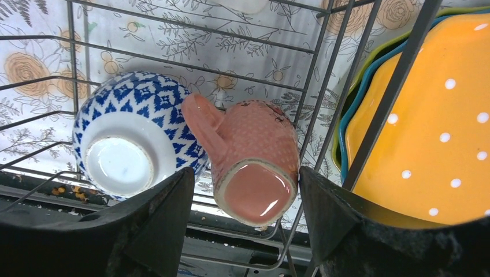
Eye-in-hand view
In gripper-forward terms, how far away is the blue-and-white patterned bowl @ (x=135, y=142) from the tips?
2.3 cm

quick check: the blue-and-white patterned bowl left or right of the tool tip
left

Does the rack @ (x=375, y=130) lie closer than 10 cm to the tips of the claw? True or false?
true

